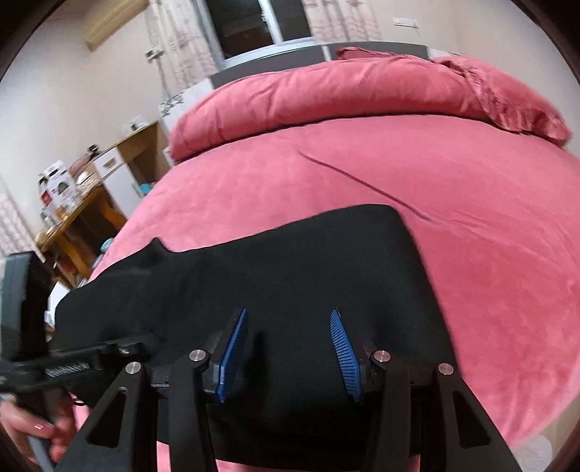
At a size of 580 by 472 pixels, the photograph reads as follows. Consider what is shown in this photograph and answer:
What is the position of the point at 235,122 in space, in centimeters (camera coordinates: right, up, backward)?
(-16.6, 40.7, -60.0)

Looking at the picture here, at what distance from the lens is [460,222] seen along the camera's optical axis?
19.5cm

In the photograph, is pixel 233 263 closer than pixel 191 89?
Yes

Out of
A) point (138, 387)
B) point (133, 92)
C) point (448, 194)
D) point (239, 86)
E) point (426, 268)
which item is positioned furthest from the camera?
point (133, 92)

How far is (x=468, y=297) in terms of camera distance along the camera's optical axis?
141mm

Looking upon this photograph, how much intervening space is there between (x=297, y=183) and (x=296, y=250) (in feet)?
0.625

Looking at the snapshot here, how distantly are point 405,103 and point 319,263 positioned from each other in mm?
652

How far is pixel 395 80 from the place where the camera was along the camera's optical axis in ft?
1.481

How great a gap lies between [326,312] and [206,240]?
21.7 cm

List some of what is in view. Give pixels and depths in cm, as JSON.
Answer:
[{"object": "pink bed cover", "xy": [417, 189], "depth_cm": 24.8}, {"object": "rolled pink duvet", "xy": [326, 94], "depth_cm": 51.7}]

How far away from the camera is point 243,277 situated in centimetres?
16.8

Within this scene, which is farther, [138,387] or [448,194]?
[448,194]

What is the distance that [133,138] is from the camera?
4.675 feet

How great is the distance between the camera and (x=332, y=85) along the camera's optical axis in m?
0.502

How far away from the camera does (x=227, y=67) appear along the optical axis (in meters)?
1.377

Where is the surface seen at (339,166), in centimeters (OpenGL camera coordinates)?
(8.1, 13.5, -32.6)

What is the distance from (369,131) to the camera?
43.5 centimetres

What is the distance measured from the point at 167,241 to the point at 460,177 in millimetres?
469
